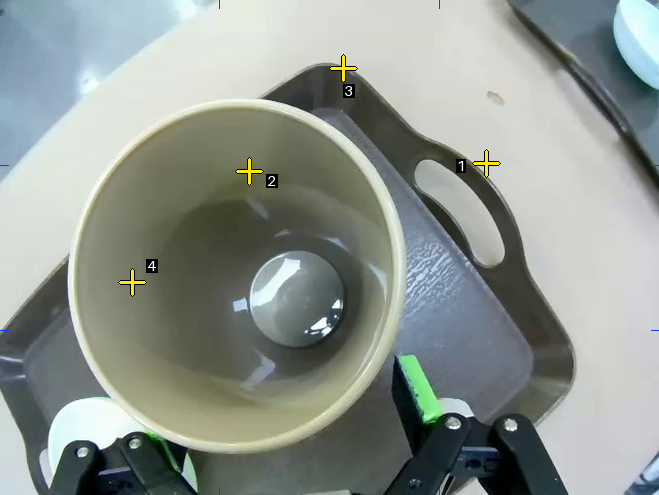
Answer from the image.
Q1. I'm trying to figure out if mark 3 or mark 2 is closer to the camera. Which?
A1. mark 2

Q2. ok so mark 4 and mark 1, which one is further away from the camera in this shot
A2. mark 1

